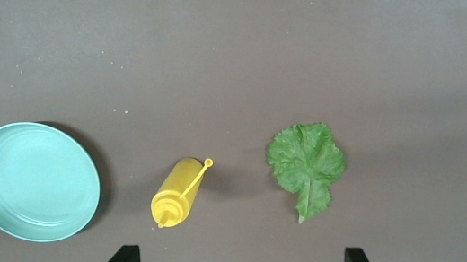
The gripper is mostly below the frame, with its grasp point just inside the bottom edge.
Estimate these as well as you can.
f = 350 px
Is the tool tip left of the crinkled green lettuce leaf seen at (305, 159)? Yes
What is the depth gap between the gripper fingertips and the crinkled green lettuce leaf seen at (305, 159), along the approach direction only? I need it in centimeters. 39 cm
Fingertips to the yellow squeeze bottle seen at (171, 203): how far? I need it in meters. 0.28 m
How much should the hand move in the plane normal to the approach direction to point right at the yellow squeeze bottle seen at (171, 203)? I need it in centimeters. Left by 10 cm, down by 6 cm
